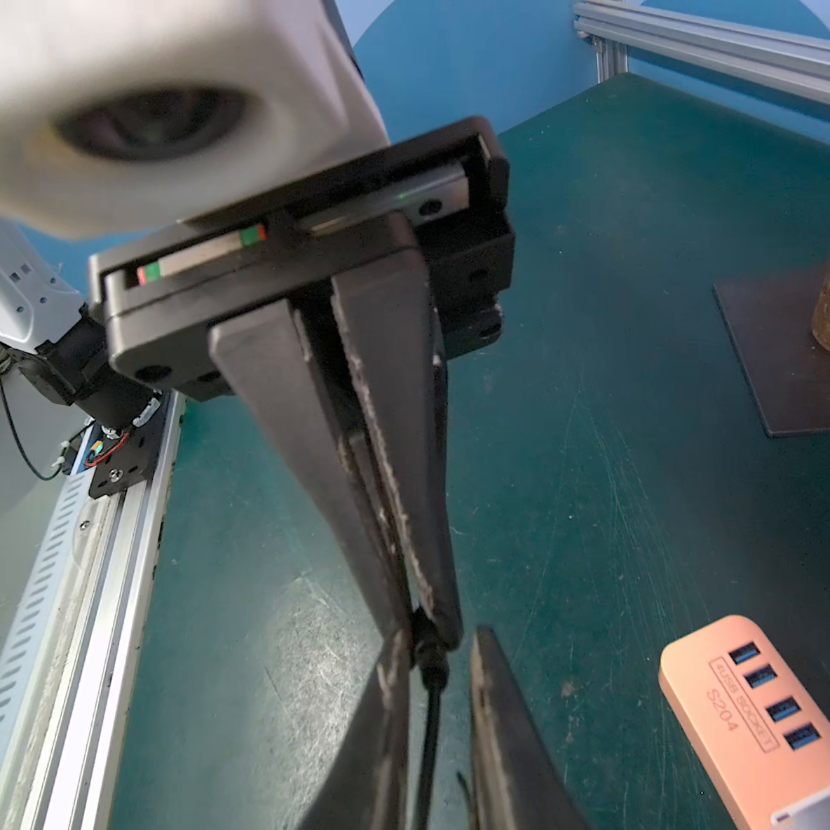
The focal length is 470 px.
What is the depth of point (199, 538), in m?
0.42
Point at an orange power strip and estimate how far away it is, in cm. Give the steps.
Pixel: (772, 751)
Edge pixels: (699, 756), (803, 687)
Apparent size = √((803 - 699)² + (756 - 687)²) = 125 px
Real size ≈ 5.3 cm
Depth = focal length · real size / apparent size = 470 · 5.3 / 125 = 19.9 cm
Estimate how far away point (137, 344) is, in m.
0.10
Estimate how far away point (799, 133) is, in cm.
49.4
